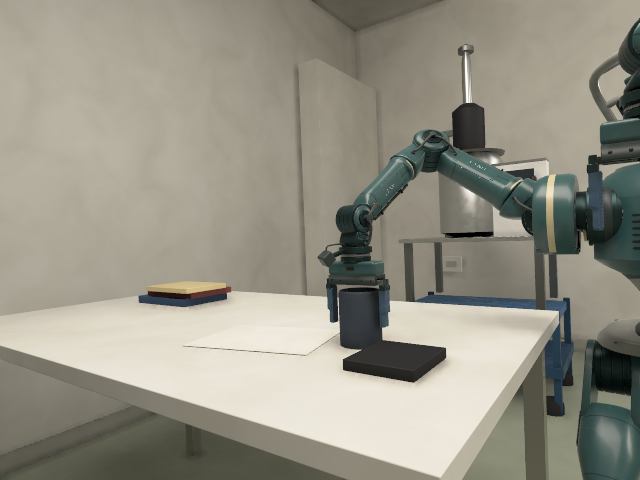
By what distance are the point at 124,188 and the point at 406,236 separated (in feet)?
9.03

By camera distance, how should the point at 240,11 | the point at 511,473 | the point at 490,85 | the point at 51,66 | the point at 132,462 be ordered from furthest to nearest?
the point at 490,85, the point at 240,11, the point at 51,66, the point at 132,462, the point at 511,473

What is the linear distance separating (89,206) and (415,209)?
2.94 m

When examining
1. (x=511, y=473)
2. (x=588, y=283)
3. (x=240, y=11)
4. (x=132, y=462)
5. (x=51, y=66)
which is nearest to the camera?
(x=511, y=473)

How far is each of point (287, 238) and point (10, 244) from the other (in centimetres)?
198.1

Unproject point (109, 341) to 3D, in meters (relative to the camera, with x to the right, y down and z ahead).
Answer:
(-0.501, 0.242, 1.018)

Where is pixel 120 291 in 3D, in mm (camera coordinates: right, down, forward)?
(-1106, 285, 2370)

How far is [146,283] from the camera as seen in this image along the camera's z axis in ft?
8.20

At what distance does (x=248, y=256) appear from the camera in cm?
319.0

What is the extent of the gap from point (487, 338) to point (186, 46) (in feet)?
8.77

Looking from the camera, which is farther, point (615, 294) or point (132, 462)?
point (615, 294)

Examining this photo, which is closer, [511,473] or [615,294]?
[511,473]

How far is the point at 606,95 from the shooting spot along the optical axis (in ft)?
10.88

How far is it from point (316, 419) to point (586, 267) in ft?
11.79

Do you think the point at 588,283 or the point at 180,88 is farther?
the point at 588,283

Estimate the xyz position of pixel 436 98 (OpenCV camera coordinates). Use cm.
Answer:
(111.4, -135.3, 408.9)

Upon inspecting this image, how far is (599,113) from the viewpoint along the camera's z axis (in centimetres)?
334.7

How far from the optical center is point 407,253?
2.75 metres

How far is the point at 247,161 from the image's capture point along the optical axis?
10.524ft

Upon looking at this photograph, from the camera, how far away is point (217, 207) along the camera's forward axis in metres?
2.96

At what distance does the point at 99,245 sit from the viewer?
2281mm

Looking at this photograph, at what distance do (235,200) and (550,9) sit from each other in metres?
3.01

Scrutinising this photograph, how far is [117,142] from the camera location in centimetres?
237.8
